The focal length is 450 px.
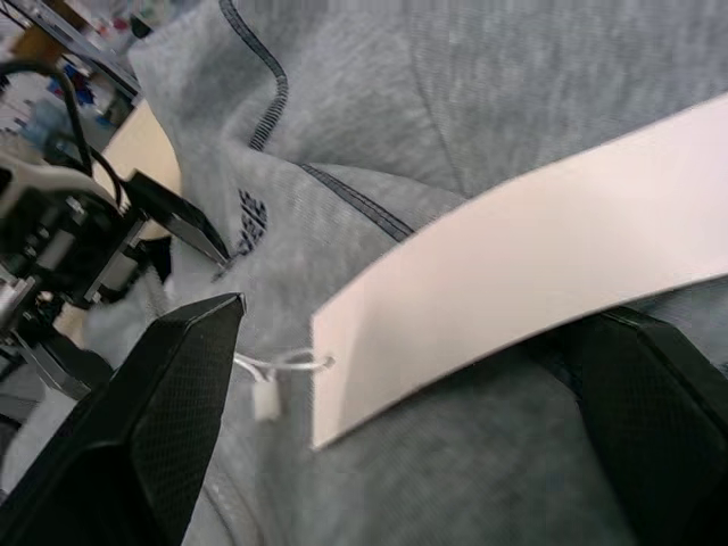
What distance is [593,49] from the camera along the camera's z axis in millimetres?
96

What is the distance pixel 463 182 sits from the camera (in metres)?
0.117

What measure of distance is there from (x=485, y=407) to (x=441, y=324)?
1.8 centimetres

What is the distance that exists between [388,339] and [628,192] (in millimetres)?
55

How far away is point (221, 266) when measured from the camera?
198mm

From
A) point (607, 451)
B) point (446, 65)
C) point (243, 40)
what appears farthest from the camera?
point (243, 40)

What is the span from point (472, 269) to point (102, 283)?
0.199 metres

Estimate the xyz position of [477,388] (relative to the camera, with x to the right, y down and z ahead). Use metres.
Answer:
(0.024, 0.023, 0.090)

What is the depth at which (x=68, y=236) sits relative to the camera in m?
0.202

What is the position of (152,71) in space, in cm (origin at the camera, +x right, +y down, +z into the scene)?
(-9.3, -9.1, 20.1)

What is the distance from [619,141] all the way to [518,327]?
41 mm

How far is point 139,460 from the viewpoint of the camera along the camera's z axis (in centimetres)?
5.7

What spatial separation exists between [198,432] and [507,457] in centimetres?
5.5

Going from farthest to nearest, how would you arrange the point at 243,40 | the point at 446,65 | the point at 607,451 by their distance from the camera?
the point at 243,40
the point at 446,65
the point at 607,451

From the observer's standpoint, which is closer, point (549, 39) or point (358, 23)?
point (549, 39)

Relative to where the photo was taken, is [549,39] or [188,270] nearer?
[549,39]

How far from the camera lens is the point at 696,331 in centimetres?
7.8

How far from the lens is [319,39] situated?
159 millimetres

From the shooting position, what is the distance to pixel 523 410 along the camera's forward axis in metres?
0.086

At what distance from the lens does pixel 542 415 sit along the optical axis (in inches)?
3.34

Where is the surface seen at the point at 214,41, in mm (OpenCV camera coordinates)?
(-57, -91, 175)

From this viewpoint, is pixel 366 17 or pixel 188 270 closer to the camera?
pixel 366 17

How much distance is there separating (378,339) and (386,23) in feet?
0.309
